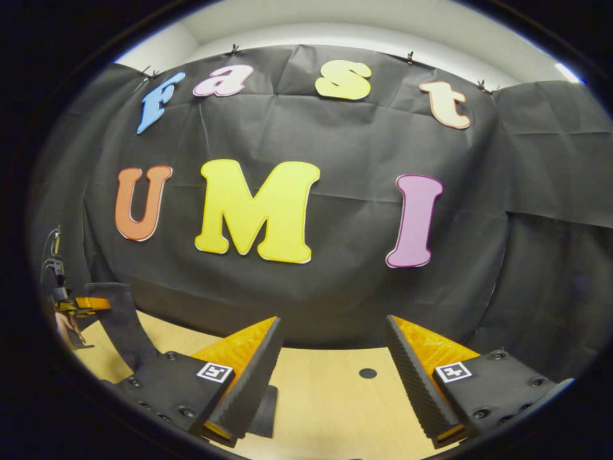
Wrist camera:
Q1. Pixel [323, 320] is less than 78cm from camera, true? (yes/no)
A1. yes

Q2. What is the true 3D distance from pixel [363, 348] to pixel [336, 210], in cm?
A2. approximately 55.9cm

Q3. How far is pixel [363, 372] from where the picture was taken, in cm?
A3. approximately 47.3cm

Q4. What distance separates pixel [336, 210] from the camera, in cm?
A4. approximately 56.9cm

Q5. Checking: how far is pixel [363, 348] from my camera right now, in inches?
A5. approximately 24.4in

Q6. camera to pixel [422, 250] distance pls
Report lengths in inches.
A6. approximately 21.7in

